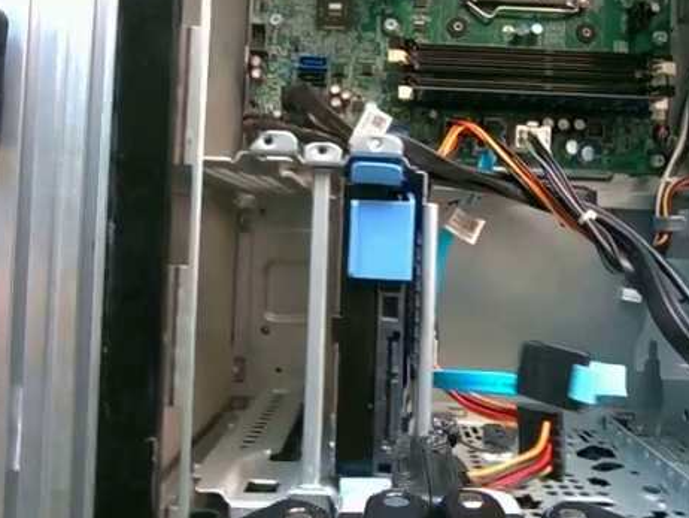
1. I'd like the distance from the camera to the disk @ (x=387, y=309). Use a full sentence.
The depth of the disk @ (x=387, y=309) is 20.4 centimeters.
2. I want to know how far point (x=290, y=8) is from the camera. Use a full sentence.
The distance between the lens and point (x=290, y=8) is 33.7 centimeters.
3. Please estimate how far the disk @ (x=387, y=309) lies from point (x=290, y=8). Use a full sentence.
As the crow flies, the disk @ (x=387, y=309) to point (x=290, y=8) is 21.5 centimeters.
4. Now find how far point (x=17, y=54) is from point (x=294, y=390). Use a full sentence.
The real-world distance between point (x=294, y=390) and point (x=17, y=54) is approximately 26.2 centimeters.
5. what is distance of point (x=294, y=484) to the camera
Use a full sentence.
The distance from the camera to point (x=294, y=484) is 21.2 centimeters.
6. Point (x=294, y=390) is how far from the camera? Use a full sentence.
From the lens, point (x=294, y=390) is about 34.6 centimeters away.
